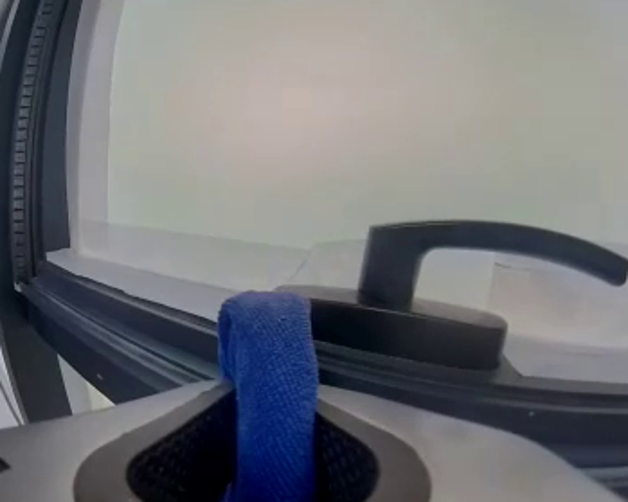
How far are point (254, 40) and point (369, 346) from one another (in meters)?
0.221

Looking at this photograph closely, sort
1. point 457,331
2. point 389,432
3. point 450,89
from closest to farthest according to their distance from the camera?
point 389,432 → point 457,331 → point 450,89

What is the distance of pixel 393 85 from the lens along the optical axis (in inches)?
5.83

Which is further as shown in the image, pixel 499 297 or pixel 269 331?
pixel 499 297

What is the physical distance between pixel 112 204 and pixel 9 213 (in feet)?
0.519

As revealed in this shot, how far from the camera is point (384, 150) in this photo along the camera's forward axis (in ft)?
0.509

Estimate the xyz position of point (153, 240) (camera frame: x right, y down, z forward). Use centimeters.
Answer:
(-15.1, -1.1, 22.9)

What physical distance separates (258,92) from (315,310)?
0.156 m

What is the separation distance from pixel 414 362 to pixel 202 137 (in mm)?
213

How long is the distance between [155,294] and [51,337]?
0.657 feet

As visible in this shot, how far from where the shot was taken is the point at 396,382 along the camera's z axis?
11.0cm

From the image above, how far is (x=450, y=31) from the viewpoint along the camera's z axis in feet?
0.431

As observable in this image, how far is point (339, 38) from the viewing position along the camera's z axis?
0.505 feet

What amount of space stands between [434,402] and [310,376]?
0.067 meters

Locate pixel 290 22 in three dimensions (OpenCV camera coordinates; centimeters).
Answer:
(-1.0, -16.4, 16.2)

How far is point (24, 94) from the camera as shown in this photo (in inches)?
7.44

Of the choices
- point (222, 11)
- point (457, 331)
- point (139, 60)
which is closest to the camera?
point (457, 331)

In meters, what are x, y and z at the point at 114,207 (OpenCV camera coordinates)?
(-0.219, -0.050, 0.247)

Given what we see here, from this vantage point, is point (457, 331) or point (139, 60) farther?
point (139, 60)

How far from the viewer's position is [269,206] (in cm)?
18.4

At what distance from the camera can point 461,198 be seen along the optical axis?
0.474 ft

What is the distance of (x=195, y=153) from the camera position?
202 mm
